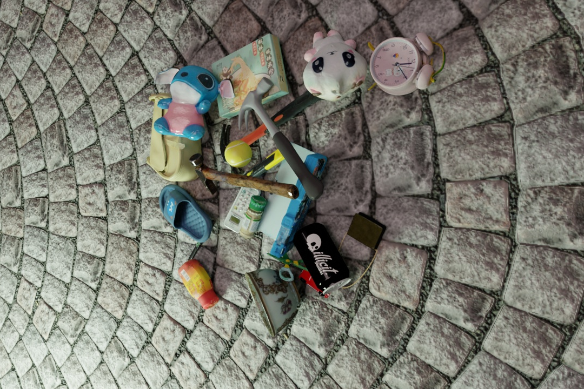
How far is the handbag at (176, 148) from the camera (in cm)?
132.4
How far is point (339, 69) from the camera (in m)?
1.024
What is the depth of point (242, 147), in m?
1.177
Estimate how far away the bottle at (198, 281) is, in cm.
131.7
